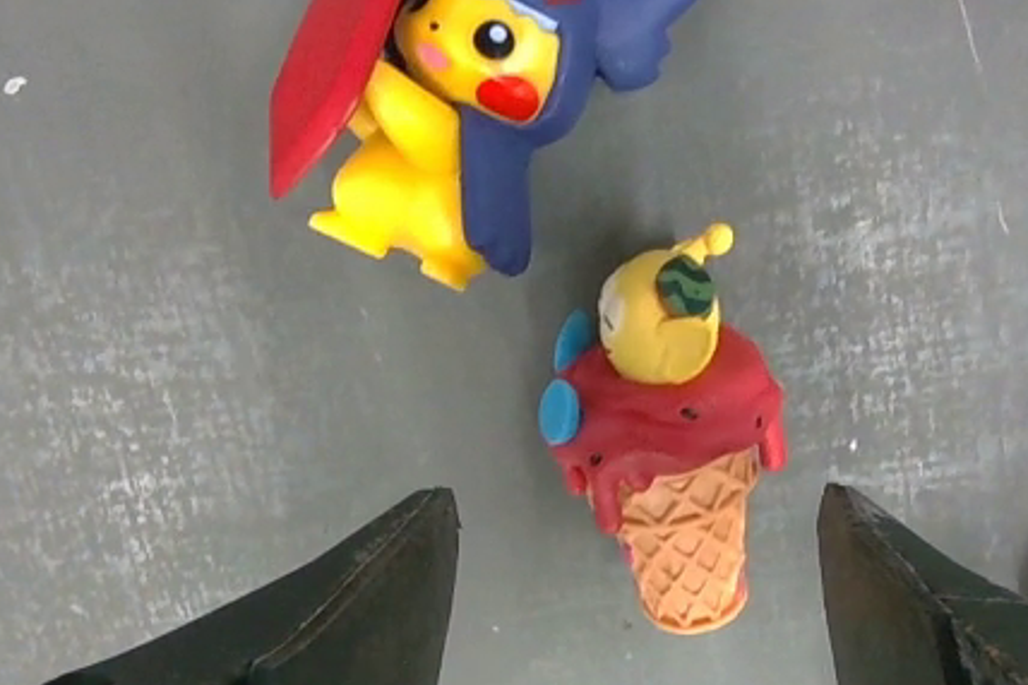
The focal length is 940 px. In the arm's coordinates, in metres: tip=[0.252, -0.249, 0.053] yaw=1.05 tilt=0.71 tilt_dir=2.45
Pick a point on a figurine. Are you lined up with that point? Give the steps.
Figurine: at (457, 54)
Where the gripper would land, going straight down: (628, 501)
Gap right in the picture: about -0.025 m
Gap up in the picture: about 0.070 m
Picture right, in the arm's axes = (cos(yaw), sin(yaw)) = (cos(1.05), sin(1.05)) = (0.498, 0.867)
Picture up, in the arm's axes = (-sin(yaw), cos(yaw)) = (-0.867, 0.498)
Move = gap right * picture right + gap up * picture up = -0.025 * (0.498, 0.867) + 0.070 * (-0.867, 0.498) = (-0.073, 0.013) m
New position = tip + move = (0.252, -0.249) + (-0.073, 0.013) = (0.179, -0.236) m
Distance to move = sqrt((-0.073)^2 + 0.013^2) = 0.074 m
Lined up (within 0.02 m)? 0.074 >= 0.02, so no
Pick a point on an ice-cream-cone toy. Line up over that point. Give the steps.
Ice-cream-cone toy: at (659, 407)
Where the gripper would land, going straight down: (628, 501)
Gap right in the picture: about 0.005 m
Gap up in the picture: about 0.017 m
Picture right, in the arm's axes = (cos(yaw), sin(yaw)) = (cos(1.05), sin(1.05)) = (0.498, 0.867)
Picture up, in the arm's axes = (-sin(yaw), cos(yaw)) = (-0.867, 0.498)
Move = gap right * picture right + gap up * picture up = 0.005 * (0.498, 0.867) + 0.017 * (-0.867, 0.498) = (-0.012, 0.013) m
New position = tip + move = (0.252, -0.249) + (-0.012, 0.013) = (0.240, -0.236) m
Distance to move = sqrt((-0.012)^2 + 0.013^2) = 0.018 m
Already lined up (within 0.02 m)? 0.018 < 0.02, so yes
